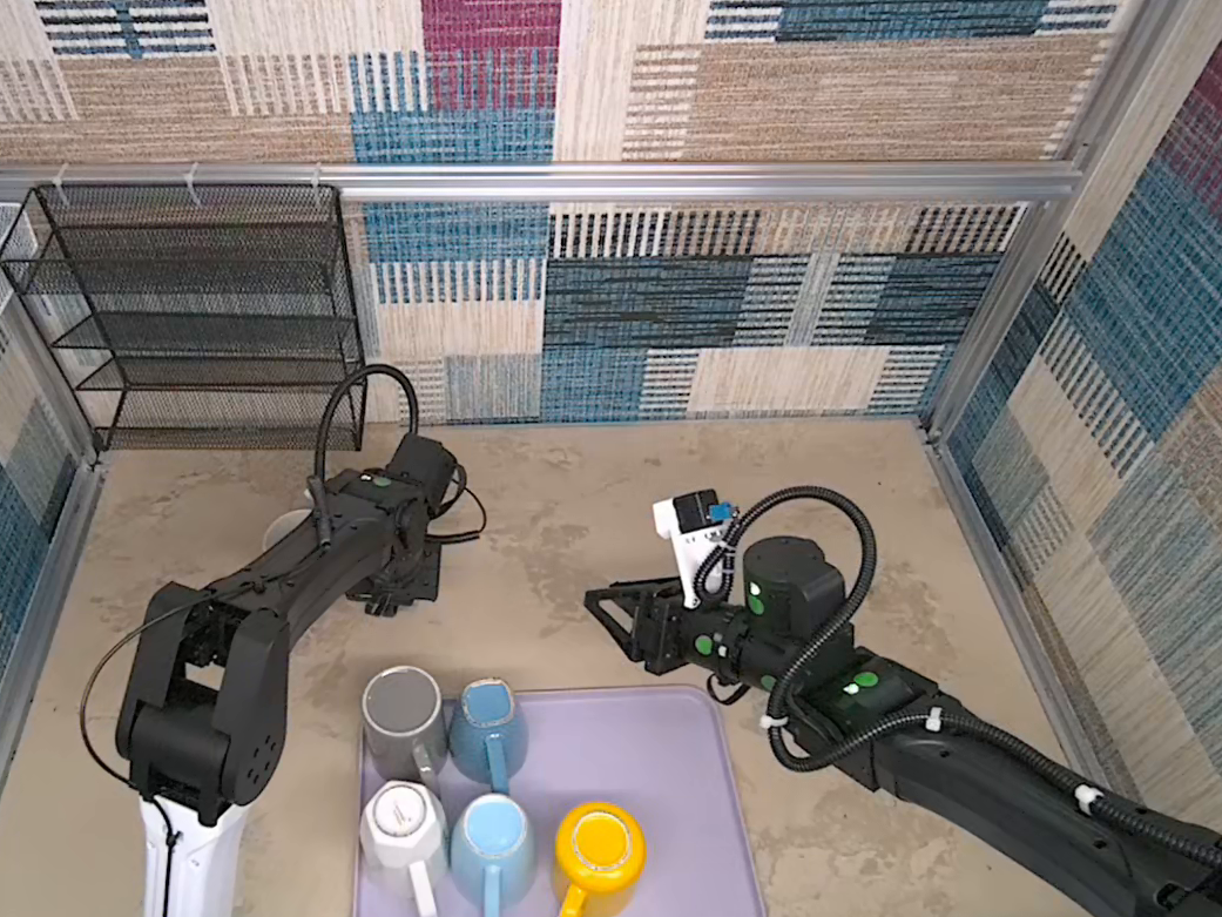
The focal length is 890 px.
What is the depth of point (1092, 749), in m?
0.98
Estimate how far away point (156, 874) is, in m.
0.60
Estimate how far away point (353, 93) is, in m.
0.90
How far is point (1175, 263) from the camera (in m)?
0.84
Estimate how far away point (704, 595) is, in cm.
71.5
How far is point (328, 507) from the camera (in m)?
0.71
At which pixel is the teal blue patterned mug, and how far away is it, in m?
(487, 737), 0.848 m
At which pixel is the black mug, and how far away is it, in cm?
(441, 493), 84.7 cm
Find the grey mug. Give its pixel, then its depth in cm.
(402, 709), 84.6 cm
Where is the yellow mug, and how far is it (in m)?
(602, 849), 0.771 m
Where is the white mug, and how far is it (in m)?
(403, 837), 0.769 m
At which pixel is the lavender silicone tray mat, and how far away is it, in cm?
(627, 833), 78.3 cm
